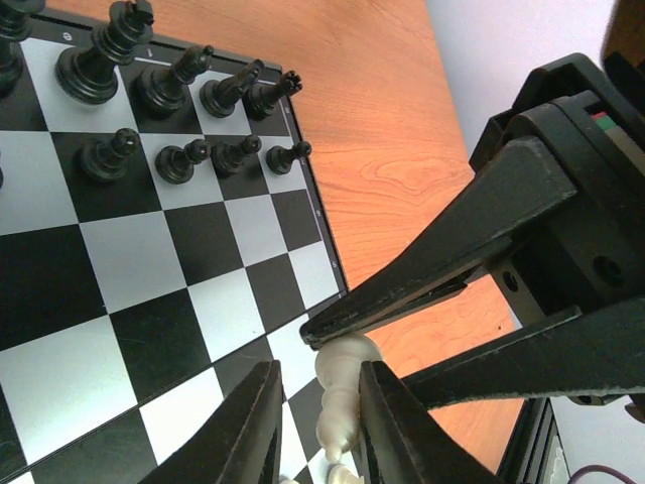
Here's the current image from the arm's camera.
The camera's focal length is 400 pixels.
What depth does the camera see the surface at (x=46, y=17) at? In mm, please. Estimated at 136mm.
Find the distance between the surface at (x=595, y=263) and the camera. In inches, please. Close to 3.8in.
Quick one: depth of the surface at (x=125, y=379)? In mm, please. It's about 129mm away.
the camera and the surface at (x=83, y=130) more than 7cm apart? Yes
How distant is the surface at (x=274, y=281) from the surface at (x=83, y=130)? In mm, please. Close to 101mm.
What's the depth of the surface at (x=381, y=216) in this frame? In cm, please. It's 32.8cm away.
